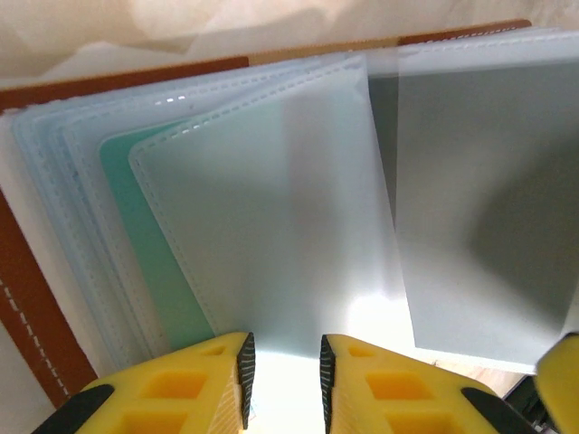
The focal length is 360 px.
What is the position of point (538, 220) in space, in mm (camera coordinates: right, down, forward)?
(57, 0, 79)

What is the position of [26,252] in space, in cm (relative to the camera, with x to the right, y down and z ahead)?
(-4.8, 0.6, 6.6)

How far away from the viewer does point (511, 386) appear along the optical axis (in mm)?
292

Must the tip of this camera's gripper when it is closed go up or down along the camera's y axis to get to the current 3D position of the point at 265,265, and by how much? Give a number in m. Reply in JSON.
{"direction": "up", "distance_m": 0.024}

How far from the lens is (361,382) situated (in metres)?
0.065

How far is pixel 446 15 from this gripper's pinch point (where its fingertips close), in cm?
11.2

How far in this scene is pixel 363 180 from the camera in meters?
0.091

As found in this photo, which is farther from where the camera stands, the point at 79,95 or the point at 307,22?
the point at 307,22

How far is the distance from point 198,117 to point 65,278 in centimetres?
4.2

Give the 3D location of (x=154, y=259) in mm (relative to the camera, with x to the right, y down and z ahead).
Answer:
(-26, 8, 71)

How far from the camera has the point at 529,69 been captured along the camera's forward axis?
0.077 meters

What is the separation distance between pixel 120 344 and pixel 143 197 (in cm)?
3.5

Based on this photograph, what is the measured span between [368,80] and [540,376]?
73mm

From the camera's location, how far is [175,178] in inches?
2.62

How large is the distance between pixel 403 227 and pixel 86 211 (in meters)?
0.081

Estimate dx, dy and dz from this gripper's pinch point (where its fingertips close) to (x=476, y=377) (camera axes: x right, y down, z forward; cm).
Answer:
(12.7, 7.0, 13.9)

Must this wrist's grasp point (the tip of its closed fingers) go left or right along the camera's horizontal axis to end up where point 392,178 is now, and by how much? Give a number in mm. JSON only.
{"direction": "right", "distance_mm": 29}

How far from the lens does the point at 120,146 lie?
6.1 centimetres

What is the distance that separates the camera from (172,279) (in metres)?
0.074

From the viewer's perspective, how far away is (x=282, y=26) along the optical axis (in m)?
0.082

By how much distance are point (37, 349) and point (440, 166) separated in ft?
0.334

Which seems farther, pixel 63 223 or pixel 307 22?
pixel 307 22

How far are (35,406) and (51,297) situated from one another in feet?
0.089

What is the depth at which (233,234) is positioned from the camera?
76 mm
